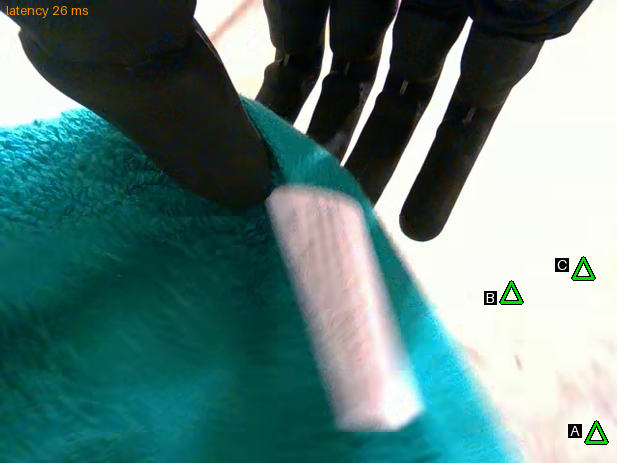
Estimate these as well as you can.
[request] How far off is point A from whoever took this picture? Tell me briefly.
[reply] Depth: 55.9 cm.
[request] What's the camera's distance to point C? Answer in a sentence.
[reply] It's 65.3 cm away.
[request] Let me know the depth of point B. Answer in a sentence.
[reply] The camera is 64.5 cm from point B.
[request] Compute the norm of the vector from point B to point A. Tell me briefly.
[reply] Approximately 22.5 cm.
